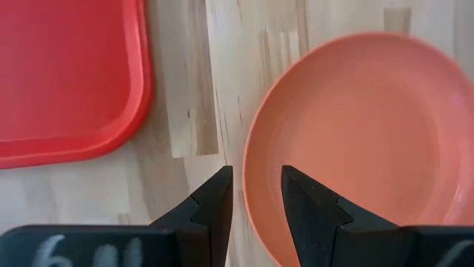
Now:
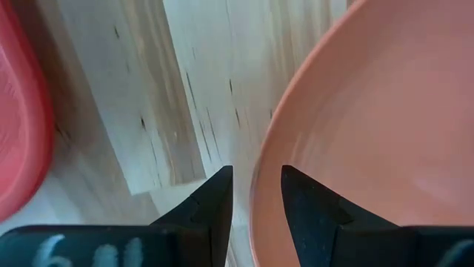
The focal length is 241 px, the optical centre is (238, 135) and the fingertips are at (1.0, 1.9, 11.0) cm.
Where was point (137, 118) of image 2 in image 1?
[185, 110]
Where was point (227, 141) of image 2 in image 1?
[233, 129]
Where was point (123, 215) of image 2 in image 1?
[164, 171]
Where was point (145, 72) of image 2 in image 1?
[195, 86]
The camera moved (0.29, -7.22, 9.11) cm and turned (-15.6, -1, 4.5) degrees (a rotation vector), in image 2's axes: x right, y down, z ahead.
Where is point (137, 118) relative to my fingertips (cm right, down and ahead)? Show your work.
Same point in image 1: (185, 110)
Lens distortion: small
With the camera's turn undone = (185, 110) rotated by (15.6, 1, -4.5) degrees = (181, 45)
Disparity in y = 45 − 118 = -73 px
Pixels from centre = 45 − 135 = -90 px
Depth = (focal length × move down − pixels from centre × move ahead) ÷ disparity = (241 × (-7.22) − (-90) × 9.11) ÷ (-73) = (-1740.02 − (-819.9)) ÷ (-73) = -920.12 ÷ (-73) = 12.6 cm
Right of the camera = (x − centre x) × depth ÷ focal length = (137 − 238) × 12.6 ÷ 241 = -5.3 cm
Down from the camera = (y − centre y) × depth ÷ focal length = (118 − 135) × 12.6 ÷ 241 = -0.9 cm
Offset = (right, down, depth) − fingertips = (-5.3, -0.9, 12.6) − (1.0, 1.9, 11.0) = (-6.3, -2.8, 1.6) cm
If I closed now, would that point be between the fingertips? no
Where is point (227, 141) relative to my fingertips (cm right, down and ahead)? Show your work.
Same point in image 1: (233, 129)
Lens distortion: small
With the camera's turn undone = (233, 129) rotated by (15.6, 1, -4.5) degrees = (234, 62)
Disparity in y = 62 − 141 = -79 px
Pixels from centre = 62 − 135 = -73 px
Depth = (focal length × move down − pixels from centre × move ahead) ÷ disparity = (241 × (-7.22) − (-73) × 9.11) ÷ (-79) = (-1740.02 − (-665.03)) ÷ (-79) = -1074.99 ÷ (-79) = 13.6 cm
Right of the camera = (x − centre x) × depth ÷ focal length = (227 − 238) × 13.6 ÷ 241 = -0.6 cm
Down from the camera = (y − centre y) × depth ÷ focal length = (141 − 135) × 13.6 ÷ 241 = 0.3 cm
Offset = (right, down, depth) − fingertips = (-0.6, 0.3, 13.6) − (1.0, 1.9, 11.0) = (-1.6, -1.6, 2.6) cm
If I closed now, would that point be between the fingertips? no
